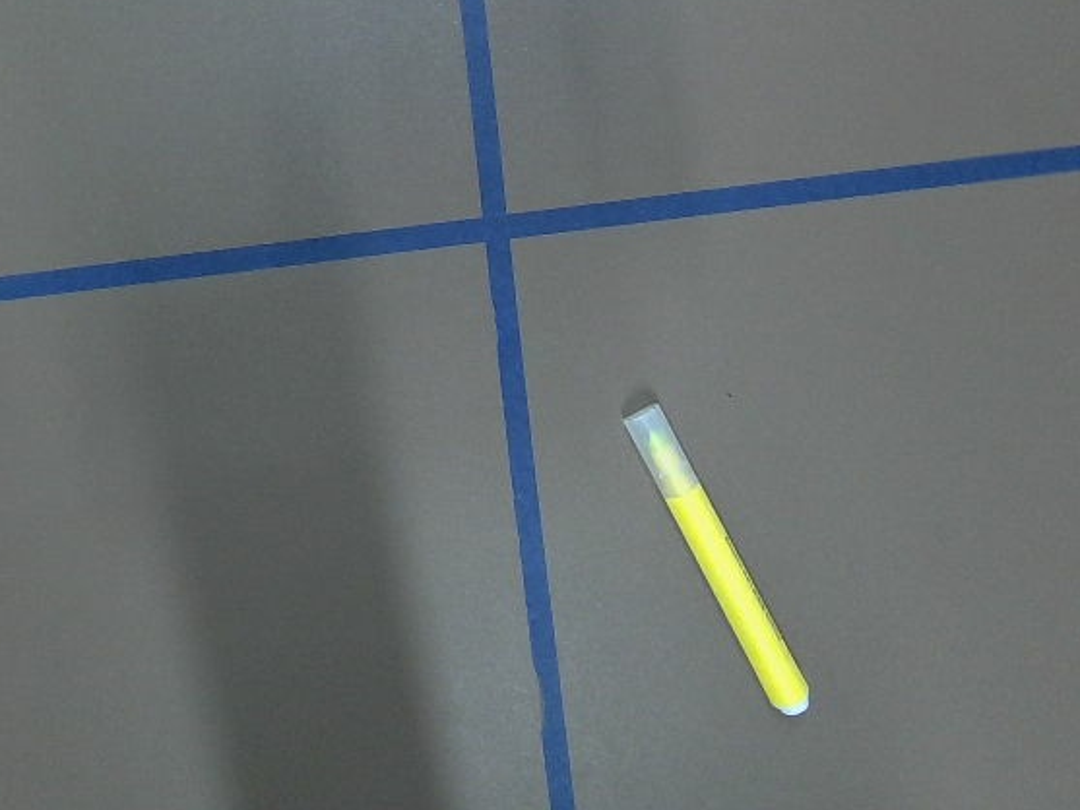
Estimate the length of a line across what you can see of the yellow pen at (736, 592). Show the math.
Actual span ≈ 13.7 cm
Edge pixels: (640, 409), (799, 713)
Apparent span = √((799 − 640)² + (713 − 409)²) = 343 px
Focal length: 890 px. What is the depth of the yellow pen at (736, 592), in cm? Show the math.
Depth = focal length × actual span ÷ apparent span = 890 × 13.7 ÷ 343 = 35.5 cm
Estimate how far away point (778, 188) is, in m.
0.36
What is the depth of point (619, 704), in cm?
36.8
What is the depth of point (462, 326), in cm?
36.6
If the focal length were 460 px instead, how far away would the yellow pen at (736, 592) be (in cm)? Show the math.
Depth = focal length × actual span ÷ apparent span = 460 × 13.7 ÷ 343 = 18.4 cm
